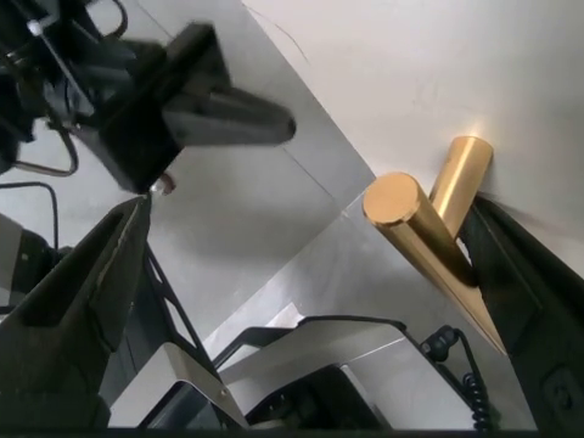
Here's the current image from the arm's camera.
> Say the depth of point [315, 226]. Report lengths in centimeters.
Roughly 99 centimeters
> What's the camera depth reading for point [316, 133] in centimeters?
Roughly 80 centimeters
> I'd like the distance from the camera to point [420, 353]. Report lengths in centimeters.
Roughly 52 centimeters
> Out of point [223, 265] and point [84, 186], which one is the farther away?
Point [223, 265]
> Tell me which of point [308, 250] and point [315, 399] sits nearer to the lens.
Point [315, 399]
